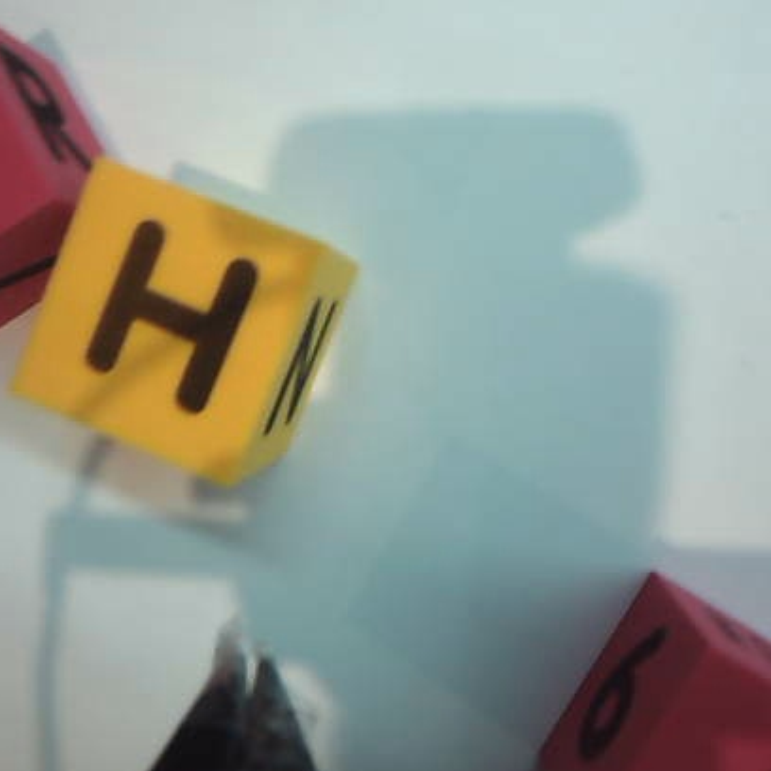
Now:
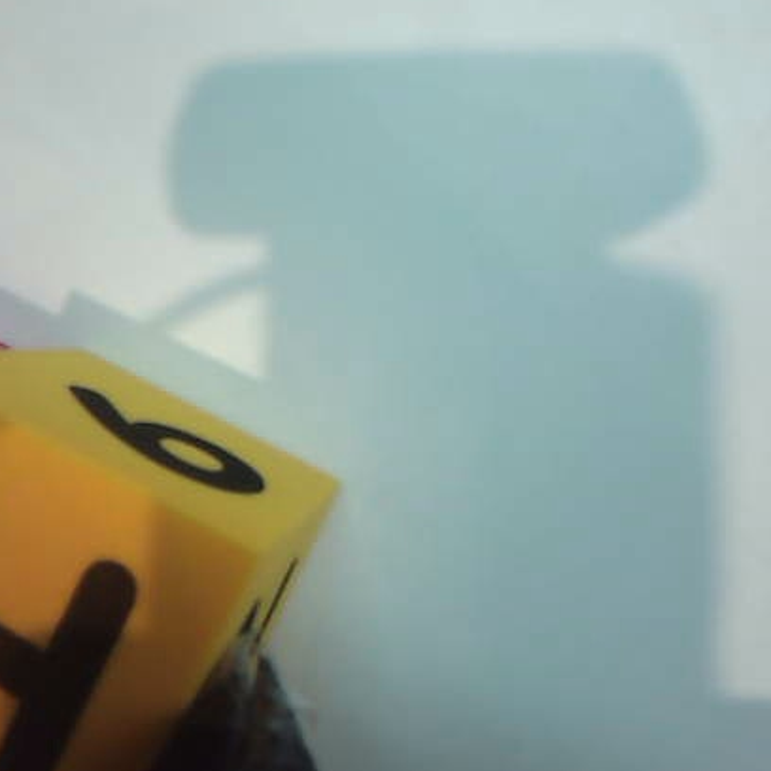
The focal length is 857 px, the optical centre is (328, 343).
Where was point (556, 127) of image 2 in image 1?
out of view
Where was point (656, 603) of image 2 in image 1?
[585, 318]
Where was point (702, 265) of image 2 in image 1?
[626, 93]
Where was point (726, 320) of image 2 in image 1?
[640, 130]
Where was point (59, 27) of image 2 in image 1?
out of view
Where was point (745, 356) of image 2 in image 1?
[652, 154]
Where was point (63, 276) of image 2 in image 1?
[191, 95]
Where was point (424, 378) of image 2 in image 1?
[438, 168]
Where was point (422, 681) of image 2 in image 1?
[427, 372]
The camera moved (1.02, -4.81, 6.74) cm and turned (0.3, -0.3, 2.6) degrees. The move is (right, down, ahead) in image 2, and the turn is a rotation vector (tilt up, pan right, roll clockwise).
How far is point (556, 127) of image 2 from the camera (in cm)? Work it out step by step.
In image 1: out of view, so can't triangulate
Depth ~ 13.6 cm
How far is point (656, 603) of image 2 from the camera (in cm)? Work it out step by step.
In image 1: (585, 318)
Lens distortion: small
Without the rotation = (585, 318) rotated by (-0.3, 0.3, -2.6) degrees = (589, 311)
Disparity in y = 311 - 603 = -292 px
Pixels from centre = 311 - 343 = -32 px
Depth = (focal length * move down - pixels from centre * move ahead) / disparity = (857 * (-4.81) - (-32) * 6.74) / (-292) = (-4122.17 - (-215.68)) / (-292) = -3906.49 / (-292) = 13.4 cm
